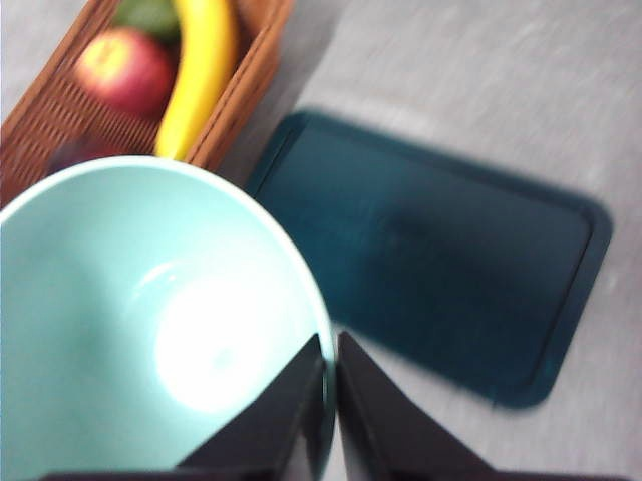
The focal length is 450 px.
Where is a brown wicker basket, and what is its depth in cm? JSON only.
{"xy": [54, 112], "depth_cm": 41.0}
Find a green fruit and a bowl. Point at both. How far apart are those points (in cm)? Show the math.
Green fruit: at (154, 17), depth ≈ 38.4 cm
Bowl: at (158, 298), depth ≈ 17.6 cm
Difference in the image plane ≈ 22.6 cm
Depth difference = 38.4 − 17.6 = 20.8 cm
Distance = √(difference in the image plane² + depth difference²) = √(22.6² + 20.8²) = 30.7 cm
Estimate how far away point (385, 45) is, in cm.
40.3
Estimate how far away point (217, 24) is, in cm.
36.7
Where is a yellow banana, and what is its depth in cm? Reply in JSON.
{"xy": [208, 20], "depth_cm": 36.5}
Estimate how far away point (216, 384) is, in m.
0.171
